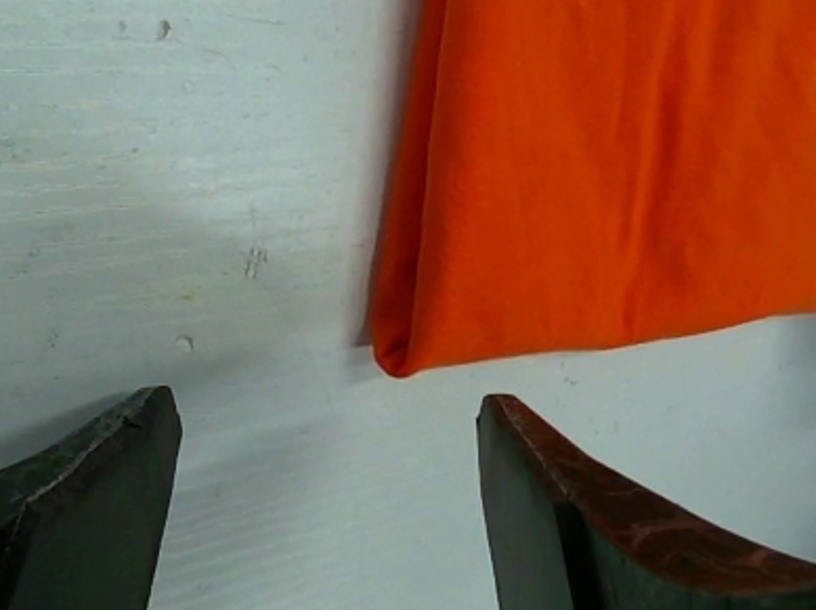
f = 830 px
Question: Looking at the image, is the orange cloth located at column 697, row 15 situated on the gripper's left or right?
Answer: Right.

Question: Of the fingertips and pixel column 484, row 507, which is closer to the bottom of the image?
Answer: Pixel column 484, row 507.

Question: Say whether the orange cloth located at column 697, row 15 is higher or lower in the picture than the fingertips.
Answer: Higher.

